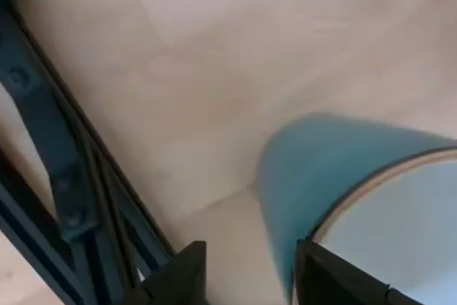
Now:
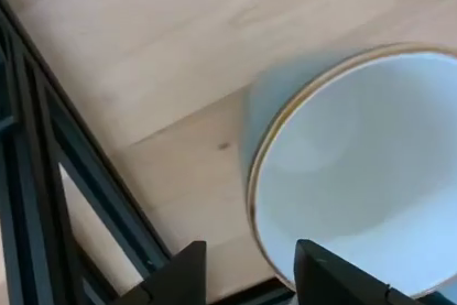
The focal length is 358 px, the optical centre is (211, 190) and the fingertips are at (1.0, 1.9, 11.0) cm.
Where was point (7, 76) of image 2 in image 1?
[83, 177]
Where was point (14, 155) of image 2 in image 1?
[97, 258]
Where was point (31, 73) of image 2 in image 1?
[99, 164]
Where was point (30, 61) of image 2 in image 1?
[95, 149]
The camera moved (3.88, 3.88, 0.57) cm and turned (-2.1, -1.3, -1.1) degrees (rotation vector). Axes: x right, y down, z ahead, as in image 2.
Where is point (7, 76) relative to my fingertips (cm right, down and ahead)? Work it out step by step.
Same point in image 1: (83, 177)
Lens distortion: small
Corrected for the turn = (83, 177) rotated by (2.1, 1.3, 1.1) degrees = (92, 162)
Disparity in y = 162 - 76 = 86 px
Pixels from centre = 162 - 190 = -28 px
Depth = (focal length * move down - pixels from centre * move ahead) / disparity = (358 * 3.88 - (-28) * 0.57) / 86 = (1389.04 - (-15.96)) / 86 = 1405 / 86 = 16.3 cm
Right of the camera ~ -9.4 cm
Down from the camera ~ -5.3 cm
Offset = (right, down, depth) - fingertips = (-9.4, -5.3, 16.3) - (1.0, 1.9, 11.0) = (-10.4, -7.2, 5.3) cm
Between the fingers? no
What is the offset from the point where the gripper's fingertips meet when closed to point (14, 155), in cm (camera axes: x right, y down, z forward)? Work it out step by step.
Same point in image 1: (97, 258)
Lens distortion: small
Corrected for the turn = (97, 258) rotated by (2.1, 1.3, 1.1) degrees = (105, 242)
Disparity in x = 105 - 14 = 91 px
Pixels from centre = 105 - 211 = -106 px
Depth = (focal length * move right - pixels from centre * move ahead) / disparity = (358 * 3.88 - (-106) * 0.57) / 91 = (1389.04 - (-60.42)) / 91 = 1449.46 / 91 = 15.9 cm
Right of the camera = (x - centre x) * depth / focal length = (14 - 211) * 15.9 / 358 = -8.7 cm
Down from the camera = (y - centre y) * depth / focal length = (155 - 190) * 15.9 / 358 = -1.6 cm
Offset = (right, down, depth) - fingertips = (-8.7, -1.6, 15.9) - (1.0, 1.9, 11.0) = (-9.7, -3.5, 4.9) cm
Between the fingers? no
